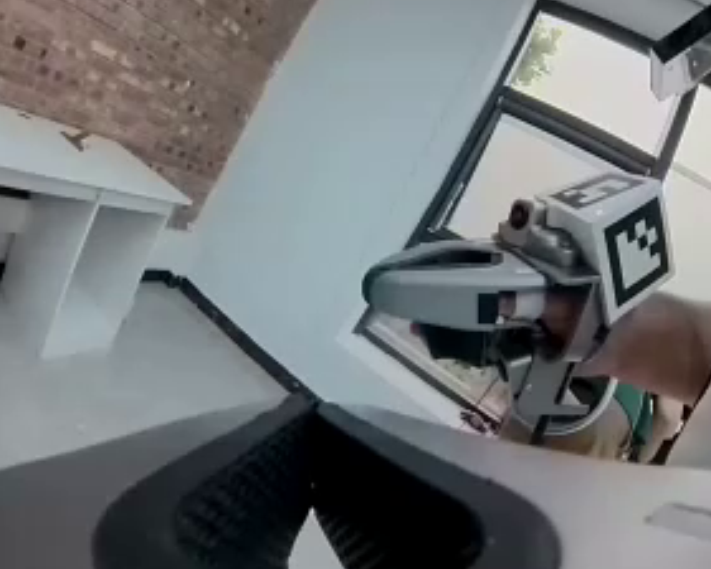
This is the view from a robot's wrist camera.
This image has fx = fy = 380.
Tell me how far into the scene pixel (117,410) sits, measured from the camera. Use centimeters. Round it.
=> 122 centimeters.
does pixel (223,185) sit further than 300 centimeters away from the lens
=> No.
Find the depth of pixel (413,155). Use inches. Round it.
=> 72 inches.
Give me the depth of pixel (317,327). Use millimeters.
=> 2053 millimeters.
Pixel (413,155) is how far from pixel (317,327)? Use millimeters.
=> 1027 millimeters.
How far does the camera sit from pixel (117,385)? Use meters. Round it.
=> 1.31 meters.
